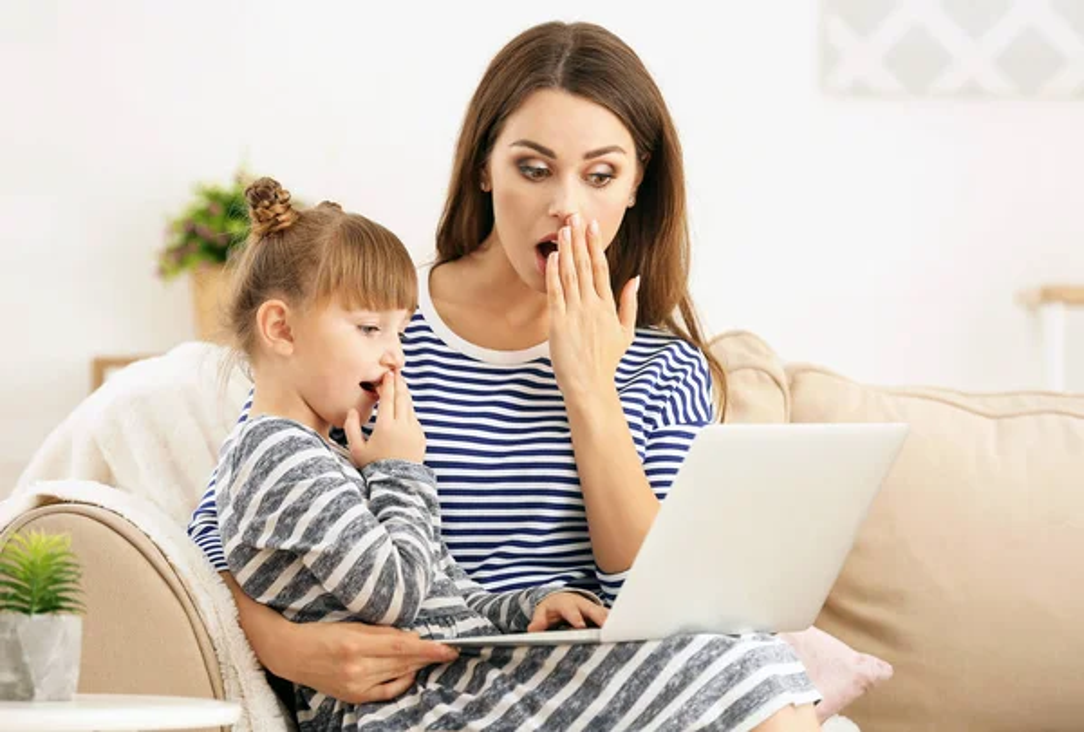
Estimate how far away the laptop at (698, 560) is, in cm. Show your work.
Opposite edges: (444, 642), (907, 429)
Real span ≈ 37.5 cm
Apparent span = √((907 - 444)² + (642 - 429)²) = 510 px
Focal length ≈ 2450 px
Depth = focal length · real span / apparent span = 2450 · 37.5 / 510 = 180.1 cm
